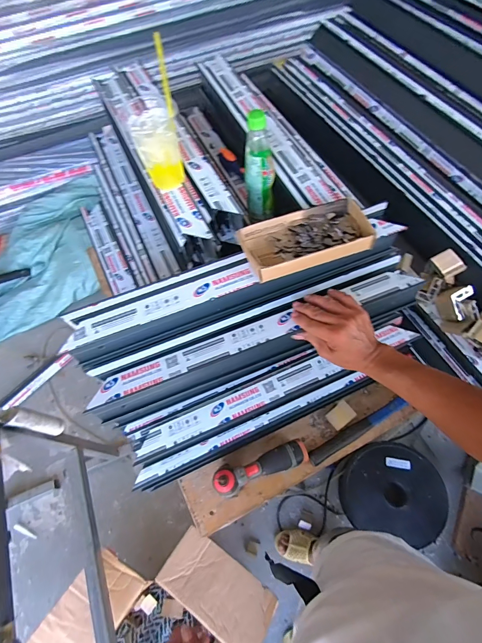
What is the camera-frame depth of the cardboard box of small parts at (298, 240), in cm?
53.9
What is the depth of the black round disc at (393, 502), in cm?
123.2
